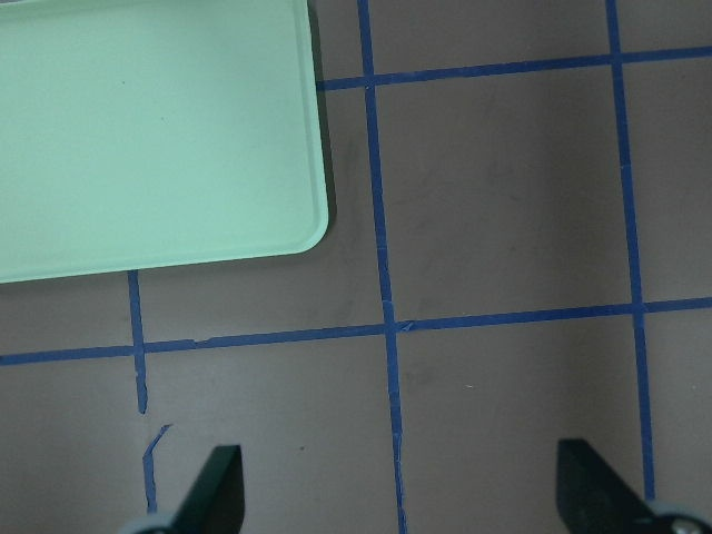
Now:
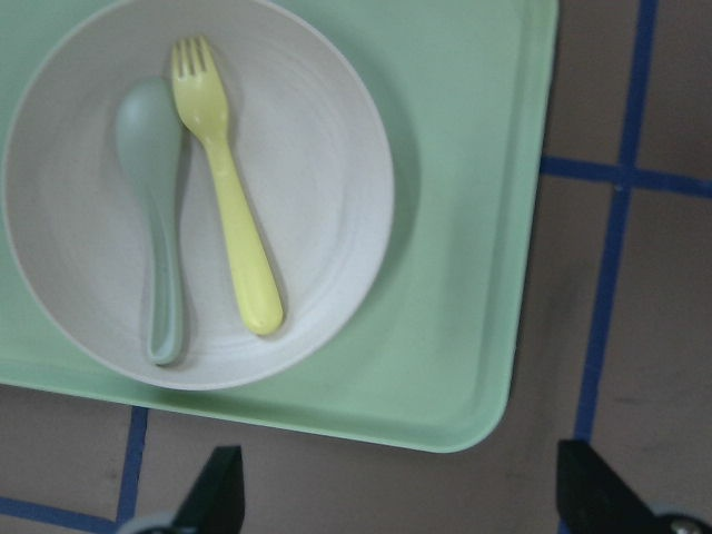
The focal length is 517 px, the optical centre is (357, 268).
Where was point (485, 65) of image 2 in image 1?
[274, 38]
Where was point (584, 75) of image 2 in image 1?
[329, 30]
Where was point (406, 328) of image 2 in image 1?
[268, 193]
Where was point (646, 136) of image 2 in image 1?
[371, 55]
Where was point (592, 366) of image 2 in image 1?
[375, 188]
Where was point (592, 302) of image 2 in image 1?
[366, 153]
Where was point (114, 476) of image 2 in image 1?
[125, 320]
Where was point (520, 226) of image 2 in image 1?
[314, 120]
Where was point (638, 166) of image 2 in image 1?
[371, 72]
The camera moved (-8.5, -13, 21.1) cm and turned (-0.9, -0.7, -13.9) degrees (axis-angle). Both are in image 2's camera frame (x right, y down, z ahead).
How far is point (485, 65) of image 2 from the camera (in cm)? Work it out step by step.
Same point in image 1: (274, 38)
Lens distortion: small
Without the rotation = (274, 38) rotated by (0.9, 0.7, 13.9) degrees = (339, 16)
Disparity in x = 339 - 485 = -146 px
Pixels from centre = 339 - 357 = -18 px
Depth = (focal length * move right - pixels from centre * move ahead) / disparity = (517 * (-8.5) - (-18) * 21.1) / (-146) = (-4394.5 - (-379.8)) / (-146) = -4014.7 / (-146) = 27.5 cm
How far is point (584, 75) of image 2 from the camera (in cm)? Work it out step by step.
Same point in image 1: (329, 30)
Lens distortion: small
Without the rotation = (329, 30) rotated by (0.9, 0.7, 13.9) degrees = (394, 21)
Disparity in x = 394 - 584 = -190 px
Pixels from centre = 394 - 357 = 37 px
Depth = (focal length * move right - pixels from centre * move ahead) / disparity = (517 * (-8.5) - 37 * 21.1) / (-190) = (-4394.5 - 780.7) / (-190) = -5175.2 / (-190) = 27.2 cm
